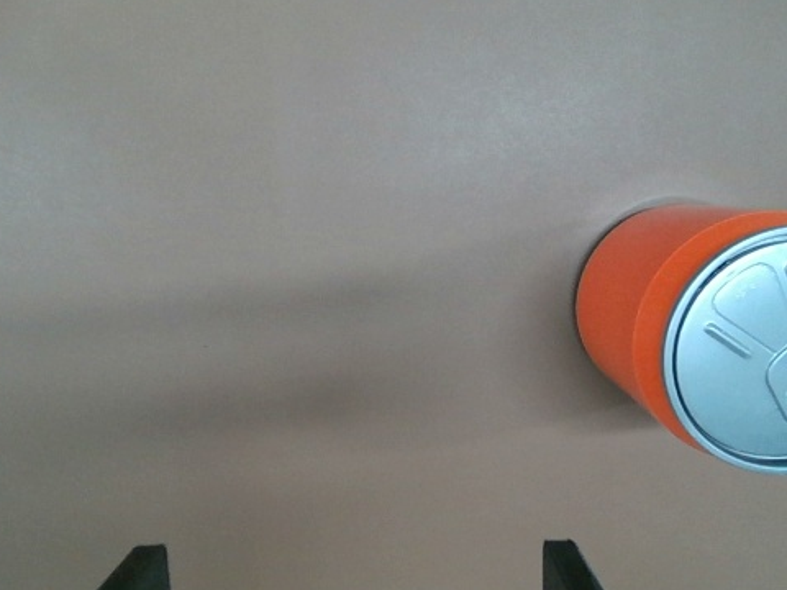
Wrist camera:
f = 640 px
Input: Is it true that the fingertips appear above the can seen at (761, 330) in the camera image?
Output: No.
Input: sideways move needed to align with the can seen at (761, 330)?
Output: Just about 24.5 cm right.
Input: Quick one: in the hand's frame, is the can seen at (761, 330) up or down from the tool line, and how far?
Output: Move 2.6 cm up.
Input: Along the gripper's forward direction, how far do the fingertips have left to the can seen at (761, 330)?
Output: It's 24.1 cm.
